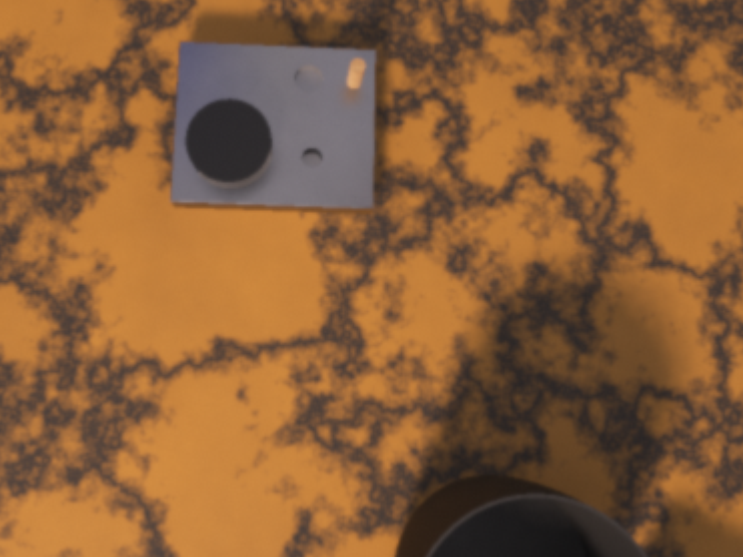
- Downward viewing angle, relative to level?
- about 83°
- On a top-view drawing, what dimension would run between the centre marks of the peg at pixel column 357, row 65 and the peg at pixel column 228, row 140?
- about 2 in
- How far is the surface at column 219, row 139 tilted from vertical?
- about 90°
